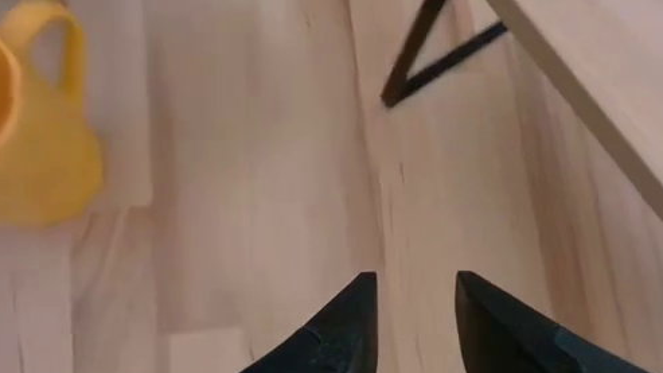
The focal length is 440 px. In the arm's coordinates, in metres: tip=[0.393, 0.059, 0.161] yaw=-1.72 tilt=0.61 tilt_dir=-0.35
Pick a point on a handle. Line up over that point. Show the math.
Handle: pixel (38, 12)
Where the gripper would land: (358, 305)
Gap right in the image ≈ -0.159 m
Gap up in the image ≈ 0.129 m
Image right, in the arm's axes = (cos(yaw), sin(yaw)) = (cos(-1.72), sin(-1.72)) = (-0.149, -0.989)
Image up, in the arm's axes = (-sin(yaw), cos(yaw)) = (0.989, -0.149)
Move = gap right × image right + gap up × image up = -0.159 × (-0.149, -0.989) + 0.129 × (0.989, -0.149) = (0.151, 0.138) m
New position = tip + move = (0.393, 0.059) + (0.151, 0.138) = (0.544, 0.197) m
Distance to move = √(0.151² + 0.138²) = 0.205 m
Lined up to begin with (within 0.02 m)? 0.205 ≥ 0.02, so no
